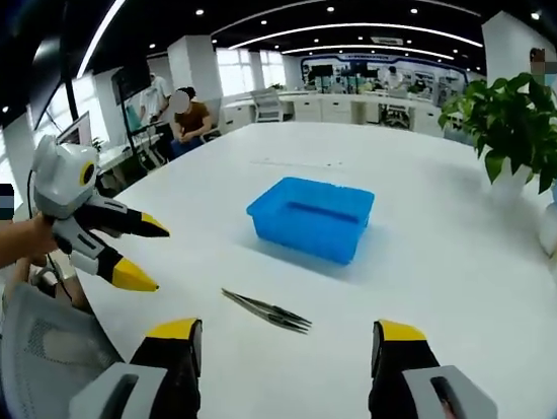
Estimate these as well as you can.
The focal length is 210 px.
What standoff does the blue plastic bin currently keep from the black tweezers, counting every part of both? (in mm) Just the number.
87

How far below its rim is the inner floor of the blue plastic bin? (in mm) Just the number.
48

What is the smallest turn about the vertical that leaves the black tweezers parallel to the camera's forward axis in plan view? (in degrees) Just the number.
54

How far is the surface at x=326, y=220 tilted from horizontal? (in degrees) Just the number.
3

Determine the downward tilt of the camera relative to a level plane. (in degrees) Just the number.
34

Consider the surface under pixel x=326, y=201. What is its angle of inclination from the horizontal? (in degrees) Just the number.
79

